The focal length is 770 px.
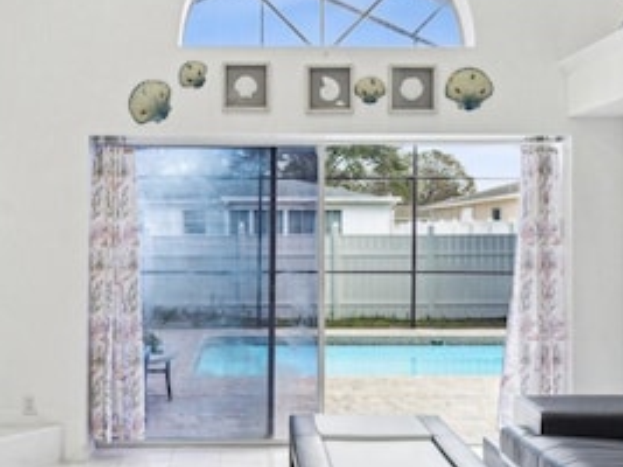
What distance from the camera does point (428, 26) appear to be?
5.16 metres

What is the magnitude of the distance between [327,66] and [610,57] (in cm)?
163

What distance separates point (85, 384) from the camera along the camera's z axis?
4836mm

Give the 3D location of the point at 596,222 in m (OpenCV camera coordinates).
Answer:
(1.78, -0.07, 5.11)

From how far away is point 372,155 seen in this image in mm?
5624

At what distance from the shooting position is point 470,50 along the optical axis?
5035 millimetres

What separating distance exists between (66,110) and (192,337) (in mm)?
1727

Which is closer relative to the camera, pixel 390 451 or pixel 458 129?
pixel 390 451

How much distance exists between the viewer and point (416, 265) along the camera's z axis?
6172 mm

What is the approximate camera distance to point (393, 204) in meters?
5.85

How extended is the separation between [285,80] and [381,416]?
2.16 m

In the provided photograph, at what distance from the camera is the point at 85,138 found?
479cm

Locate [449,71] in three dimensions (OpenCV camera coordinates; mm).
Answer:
(857, -1035, 5023)

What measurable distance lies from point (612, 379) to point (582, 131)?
1589 mm

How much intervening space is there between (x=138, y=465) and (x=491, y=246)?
308 centimetres

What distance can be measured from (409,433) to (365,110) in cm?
210

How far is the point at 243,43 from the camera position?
4976 mm

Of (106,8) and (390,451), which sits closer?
(390,451)

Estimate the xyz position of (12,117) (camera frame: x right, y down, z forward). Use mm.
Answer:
(-1898, -734, 4739)

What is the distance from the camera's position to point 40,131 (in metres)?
4.76
